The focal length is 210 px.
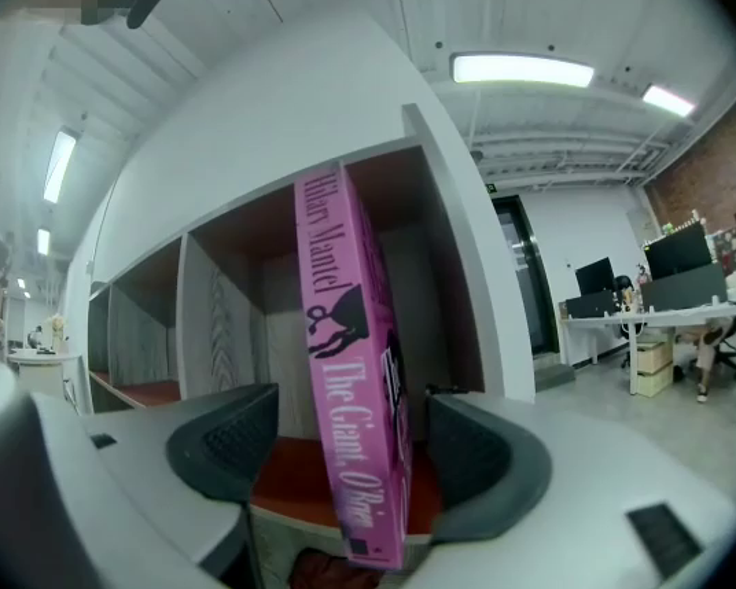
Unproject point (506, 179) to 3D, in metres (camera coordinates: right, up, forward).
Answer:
(1.945, 1.567, 2.381)

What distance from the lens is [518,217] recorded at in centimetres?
272.2

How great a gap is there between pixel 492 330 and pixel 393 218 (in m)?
0.17

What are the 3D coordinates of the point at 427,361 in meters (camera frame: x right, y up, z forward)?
(0.070, -0.079, 0.235)

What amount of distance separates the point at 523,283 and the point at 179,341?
345.7 cm

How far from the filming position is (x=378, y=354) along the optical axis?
0.299 feet

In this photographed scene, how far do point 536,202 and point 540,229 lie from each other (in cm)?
47.9

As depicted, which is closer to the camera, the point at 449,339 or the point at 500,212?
the point at 449,339

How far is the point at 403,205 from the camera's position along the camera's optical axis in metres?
0.20

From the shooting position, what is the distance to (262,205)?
168mm

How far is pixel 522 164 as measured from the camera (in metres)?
2.12

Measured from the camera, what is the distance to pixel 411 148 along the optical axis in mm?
132

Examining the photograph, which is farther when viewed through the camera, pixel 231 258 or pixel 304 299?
pixel 231 258

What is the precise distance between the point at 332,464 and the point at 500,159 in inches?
121.76

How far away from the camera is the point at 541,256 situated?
2.59 metres

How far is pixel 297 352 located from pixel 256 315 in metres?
0.08

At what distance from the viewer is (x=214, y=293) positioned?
0.21m

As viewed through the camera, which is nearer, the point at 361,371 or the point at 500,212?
the point at 361,371

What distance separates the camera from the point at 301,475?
17.1cm

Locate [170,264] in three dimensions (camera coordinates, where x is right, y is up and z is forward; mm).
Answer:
(-288, 42, 226)

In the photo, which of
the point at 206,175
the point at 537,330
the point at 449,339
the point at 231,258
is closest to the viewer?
the point at 449,339

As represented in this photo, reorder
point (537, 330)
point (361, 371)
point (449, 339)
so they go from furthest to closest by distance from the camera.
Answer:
1. point (537, 330)
2. point (449, 339)
3. point (361, 371)

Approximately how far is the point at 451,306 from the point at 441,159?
0.11 m
